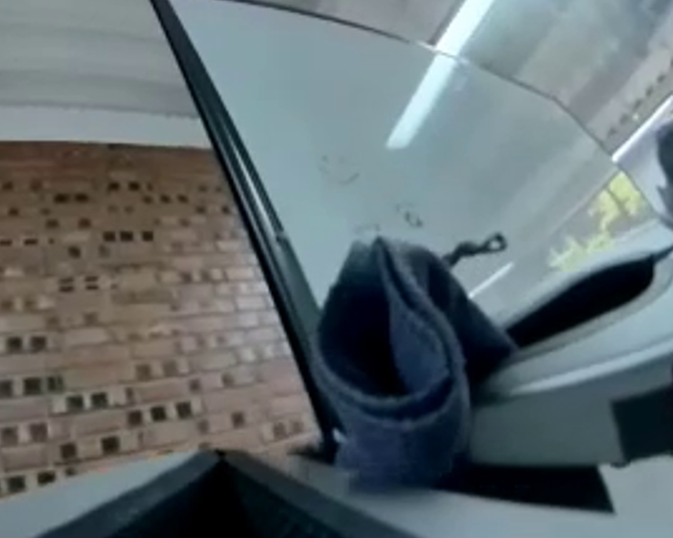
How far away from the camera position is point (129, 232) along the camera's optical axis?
1.093 m

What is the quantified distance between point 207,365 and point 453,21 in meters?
1.738

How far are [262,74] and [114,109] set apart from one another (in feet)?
5.415

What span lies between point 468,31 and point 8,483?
235.6 centimetres

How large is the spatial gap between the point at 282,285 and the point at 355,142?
0.619 feet

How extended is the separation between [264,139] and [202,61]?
5.05 inches

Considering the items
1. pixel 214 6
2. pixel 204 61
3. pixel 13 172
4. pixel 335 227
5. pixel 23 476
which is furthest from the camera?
pixel 13 172

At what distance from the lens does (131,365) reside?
2.890ft

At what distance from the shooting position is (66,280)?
2.901 ft

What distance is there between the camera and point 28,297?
793 mm

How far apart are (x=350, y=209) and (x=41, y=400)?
35.00 inches

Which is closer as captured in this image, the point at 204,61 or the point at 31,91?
the point at 204,61

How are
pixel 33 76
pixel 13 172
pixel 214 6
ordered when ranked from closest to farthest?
1. pixel 214 6
2. pixel 13 172
3. pixel 33 76

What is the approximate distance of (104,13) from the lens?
1156 millimetres

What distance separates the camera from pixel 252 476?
91 mm

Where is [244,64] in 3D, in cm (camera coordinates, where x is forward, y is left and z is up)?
(35.6, 8.3, 21.2)

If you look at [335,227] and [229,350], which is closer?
[335,227]

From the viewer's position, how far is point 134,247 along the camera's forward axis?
42.26 inches

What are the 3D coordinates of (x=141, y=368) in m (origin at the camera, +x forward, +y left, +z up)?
(0.893, 0.502, -0.272)

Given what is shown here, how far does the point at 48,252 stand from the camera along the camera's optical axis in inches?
35.00

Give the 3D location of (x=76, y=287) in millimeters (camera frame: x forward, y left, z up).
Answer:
(893, 721, -55)

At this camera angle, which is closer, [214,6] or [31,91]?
[214,6]

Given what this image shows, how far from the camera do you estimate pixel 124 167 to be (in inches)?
48.34
